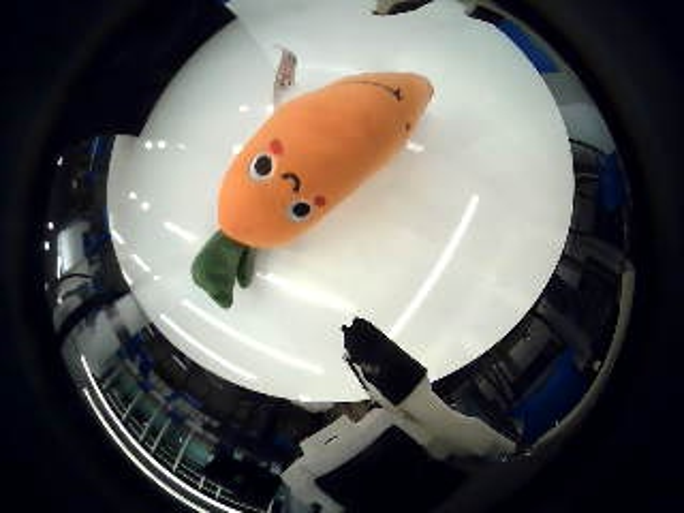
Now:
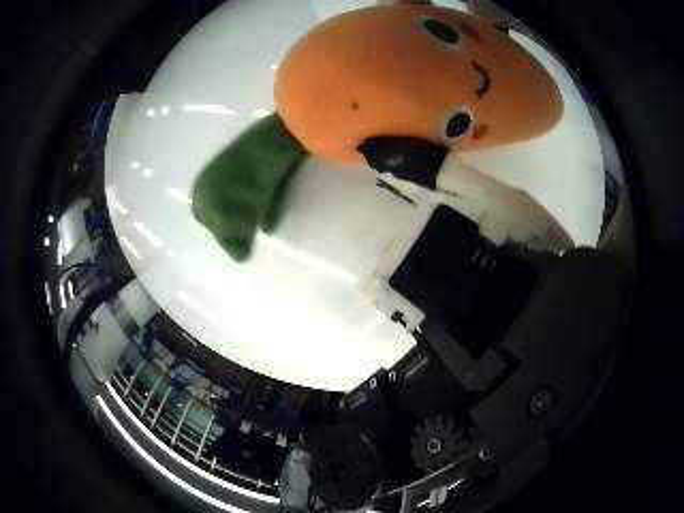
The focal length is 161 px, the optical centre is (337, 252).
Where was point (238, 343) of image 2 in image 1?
[203, 340]
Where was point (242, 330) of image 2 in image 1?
[203, 325]
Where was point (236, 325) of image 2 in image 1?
[199, 321]
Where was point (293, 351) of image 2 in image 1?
[240, 344]
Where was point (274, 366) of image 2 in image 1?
[233, 366]
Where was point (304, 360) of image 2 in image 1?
[251, 354]
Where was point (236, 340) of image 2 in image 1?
[201, 338]
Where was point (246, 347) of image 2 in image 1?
[210, 344]
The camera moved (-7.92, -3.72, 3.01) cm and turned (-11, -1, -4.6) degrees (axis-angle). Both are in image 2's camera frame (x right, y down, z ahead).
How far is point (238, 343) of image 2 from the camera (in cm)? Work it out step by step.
Same point in image 1: (203, 340)
Lens distortion: too large to triangulate
Depth: about 17.2 cm
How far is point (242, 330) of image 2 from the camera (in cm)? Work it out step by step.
Same point in image 1: (203, 325)
Lens distortion: too large to triangulate
Depth: about 15.5 cm
